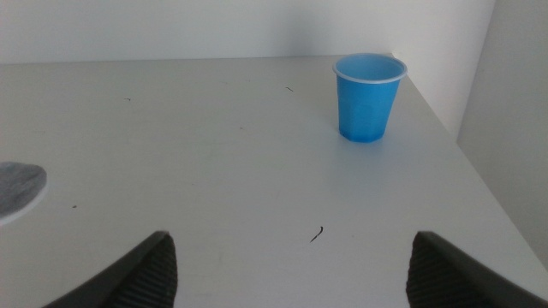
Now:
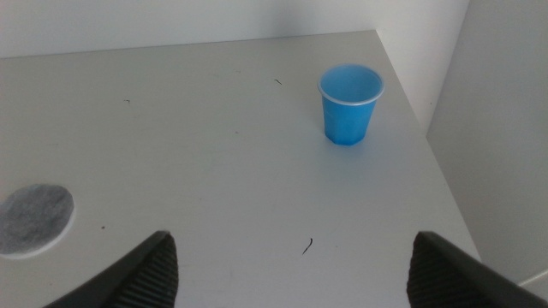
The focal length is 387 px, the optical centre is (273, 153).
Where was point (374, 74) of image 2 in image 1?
[394, 61]
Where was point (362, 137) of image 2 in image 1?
[381, 134]
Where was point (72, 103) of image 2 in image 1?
[69, 99]
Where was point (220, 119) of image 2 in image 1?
[224, 116]
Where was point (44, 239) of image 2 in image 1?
[3, 212]
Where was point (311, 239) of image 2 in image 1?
[321, 228]
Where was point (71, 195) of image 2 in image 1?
[46, 174]
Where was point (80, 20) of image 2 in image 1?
[93, 27]
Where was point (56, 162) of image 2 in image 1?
[38, 146]
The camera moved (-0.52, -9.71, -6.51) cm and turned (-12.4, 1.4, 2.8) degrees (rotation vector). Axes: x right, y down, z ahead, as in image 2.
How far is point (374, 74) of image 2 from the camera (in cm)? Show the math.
In image 1: (394, 61)
Lens distortion: small
Corrected for the turn = (394, 61) rotated by (12.4, -1.4, -2.8) degrees = (386, -39)
Shift in y = -39 - 74 = -113 px
Pixels from centre = -39 - 153 = -192 px
Depth = (focal length * move down - pixels from centre * move ahead) / shift = (387 * (-9.71) - (-192) * (-6.51)) / (-113) = (-3757.77 - 1249.92) / (-113) = -5007.69 / (-113) = 44.3 cm
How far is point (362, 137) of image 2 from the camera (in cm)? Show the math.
In image 1: (381, 134)
Lens distortion: small
Corrected for the turn = (381, 134) rotated by (12.4, -1.4, -2.8) degrees = (371, 43)
Shift in y = 43 - 137 = -94 px
Pixels from centre = 43 - 153 = -110 px
Depth = (focal length * move down - pixels from centre * move ahead) / shift = (387 * (-9.71) - (-110) * (-6.51)) / (-94) = (-3757.77 - 716.1) / (-94) = -4473.87 / (-94) = 47.6 cm
